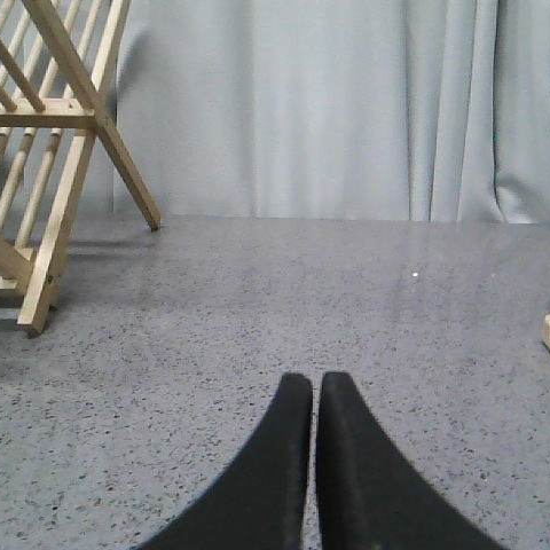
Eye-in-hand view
1. Range to the wooden rack at [22, 77] in inches? Return JSON.
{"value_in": 16.6}
2. Operator question: is the wooden rack at [22, 77] to the gripper's left in this view? Return JSON.
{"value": true}
3. Homework: in the wrist camera image, how far above or below the gripper axis is the wooden rack at [22, 77] in inches? Return JSON. Positive means up.
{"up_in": 1.8}
